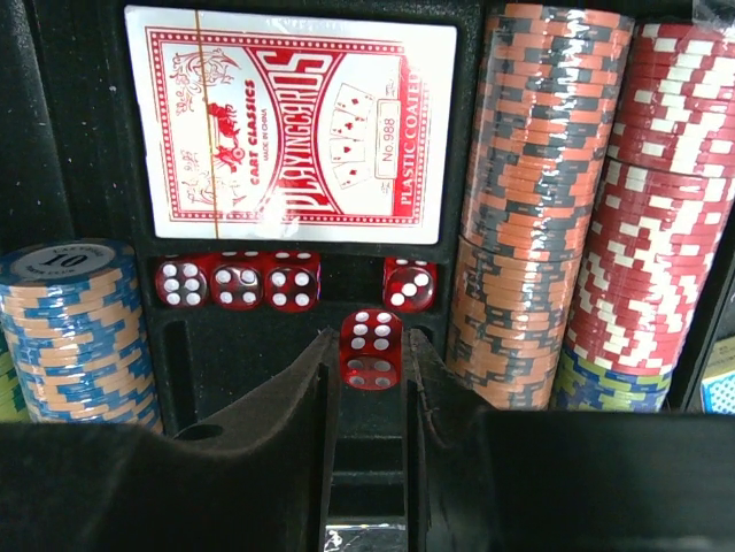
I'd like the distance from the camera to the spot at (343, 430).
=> 8.6 in.
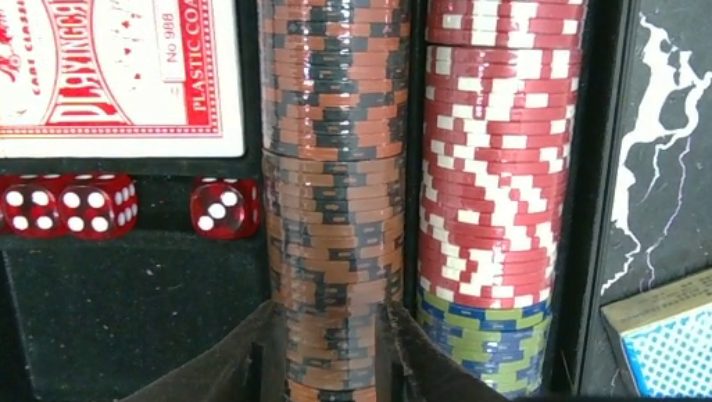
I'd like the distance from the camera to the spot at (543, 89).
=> 5.7 in.
